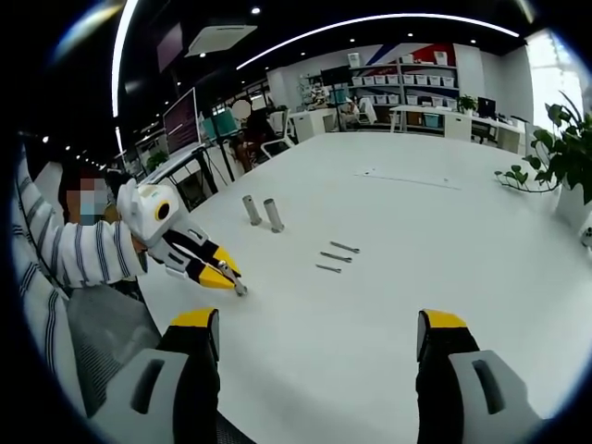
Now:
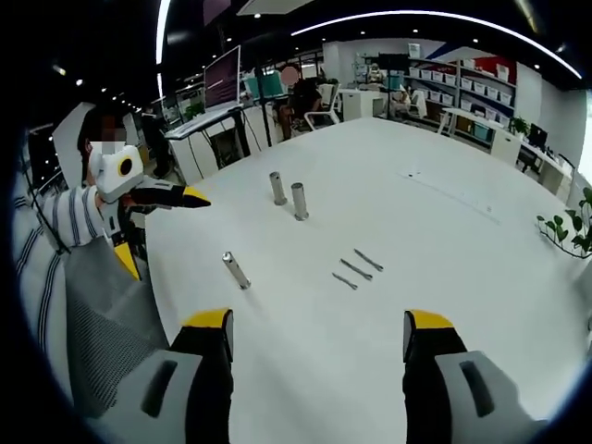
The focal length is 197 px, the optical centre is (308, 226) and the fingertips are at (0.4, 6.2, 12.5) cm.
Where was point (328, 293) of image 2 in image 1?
[313, 283]
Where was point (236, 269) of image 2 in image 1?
[232, 276]
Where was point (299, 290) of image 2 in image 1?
[290, 286]
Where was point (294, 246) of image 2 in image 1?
[277, 253]
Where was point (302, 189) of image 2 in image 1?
[273, 204]
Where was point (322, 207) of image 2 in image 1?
[294, 219]
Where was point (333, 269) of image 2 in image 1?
[315, 261]
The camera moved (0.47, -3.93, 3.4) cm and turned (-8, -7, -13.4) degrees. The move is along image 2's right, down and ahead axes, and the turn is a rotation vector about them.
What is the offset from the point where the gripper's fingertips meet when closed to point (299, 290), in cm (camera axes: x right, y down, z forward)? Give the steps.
In image 1: (290, 286)
Lens distortion: small
Without the rotation = (290, 286) rotated by (8, 7, 13.4) degrees = (304, 254)
Parallax in y = 254 - 290 = -36 px
Pixels from centre = 254 - 226 = 28 px
Depth = (focal length * move down - pixels from centre * move ahead) / parallax = (197 * (-3.93) - 28 * 3.4) / (-36) = (-774.21 - 95.2) / (-36) = -869.41 / (-36) = 24.2 cm
Right of the camera: about -1.1 cm
Down from the camera: about 8.2 cm
From the fingertips = (right, down, depth) - fingertips = (-1.1, 8.2, 24.2) - (0.4, 6.2, 12.5) = (-1.5, 2.0, 11.7) cm
Would the fingertips close on that exact spot? no
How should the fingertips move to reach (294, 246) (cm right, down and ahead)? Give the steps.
In image 1: (277, 253)
Lens distortion: small
Without the rotation = (277, 253) rotated by (8, 7, 13.4) degrees = (299, 220)
Parallax in y = 220 - 246 = -26 px
Pixels from centre = 220 - 226 = -6 px
Depth = (focal length * move down - pixels from centre * move ahead) / parallax = (197 * (-3.93) - (-6) * 3.4) / (-26) = (-774.21 - (-20.4)) / (-26) = -753.81 / (-26) = 29.0 cm
Right of the camera = (x - centre x) * depth / focal length = (294 - 308) * 29.0 / 197 = -2.1 cm
Down from the camera = (y - centre y) * depth / focal length = (246 - 226) * 29.0 / 197 = 2.9 cm
From the fingertips = (right, down, depth) - fingertips = (-2.1, 2.9, 29.0) - (0.4, 6.2, 12.5) = (-2.5, -3.3, 16.5) cm
Would the fingertips close on that exact spot? no
